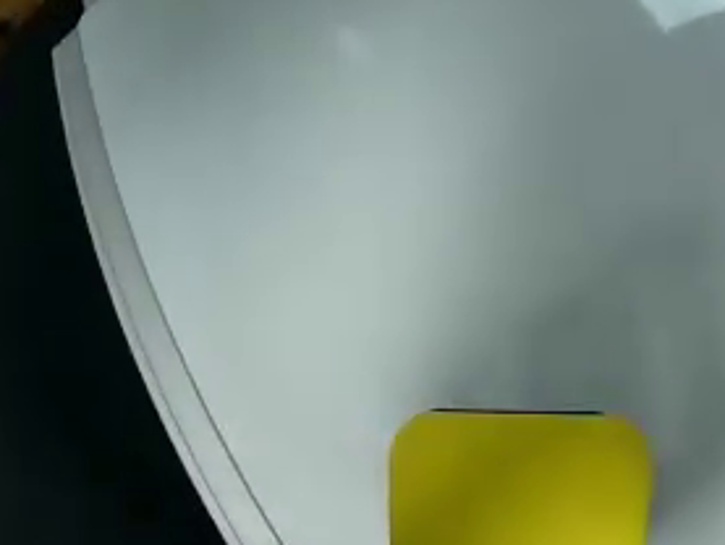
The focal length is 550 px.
Depth estimate for pixel column 482, row 533, please.

3.2in

Which object, pixel column 315, row 93 or pixel column 537, row 446, has more distance to the camera?

pixel column 315, row 93

Pixel column 647, row 265 is how far from the camera?

5.5in

please estimate depth for pixel column 399, row 404

5.9in

nearer the camera? pixel column 480, row 470 or pixel column 229, row 163

pixel column 480, row 470

dist pixel column 482, row 533 to pixel column 537, row 446?

0.7in

Distance, pixel column 399, row 404 to pixel column 480, row 470?

2.6in

